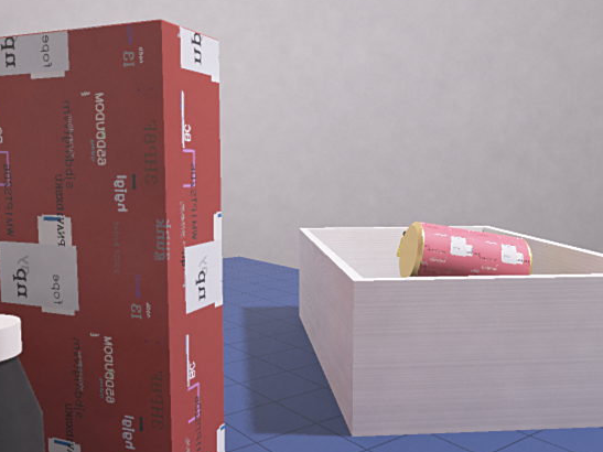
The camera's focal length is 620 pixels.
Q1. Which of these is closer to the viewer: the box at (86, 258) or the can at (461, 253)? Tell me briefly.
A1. the box

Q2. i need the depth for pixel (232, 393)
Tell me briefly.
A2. Close to 56.0 cm.

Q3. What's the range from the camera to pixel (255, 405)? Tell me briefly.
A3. 53.2 cm from the camera.

